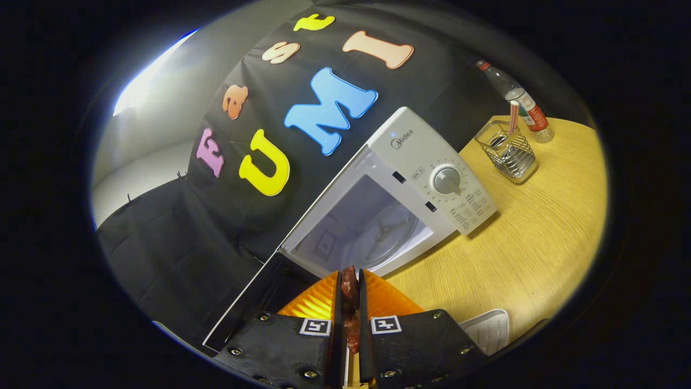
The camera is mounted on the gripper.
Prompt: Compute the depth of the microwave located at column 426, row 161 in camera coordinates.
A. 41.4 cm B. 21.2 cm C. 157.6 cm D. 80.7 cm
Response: B. 21.2 cm

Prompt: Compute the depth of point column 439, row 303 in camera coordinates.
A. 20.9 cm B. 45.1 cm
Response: A. 20.9 cm

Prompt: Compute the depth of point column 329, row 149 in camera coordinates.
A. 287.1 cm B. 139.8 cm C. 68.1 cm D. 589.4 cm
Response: C. 68.1 cm

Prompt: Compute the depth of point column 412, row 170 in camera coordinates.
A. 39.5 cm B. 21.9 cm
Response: B. 21.9 cm

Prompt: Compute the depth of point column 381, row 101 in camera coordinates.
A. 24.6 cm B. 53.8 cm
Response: B. 53.8 cm

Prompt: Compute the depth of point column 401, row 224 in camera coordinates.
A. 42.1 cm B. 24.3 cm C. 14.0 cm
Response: A. 42.1 cm

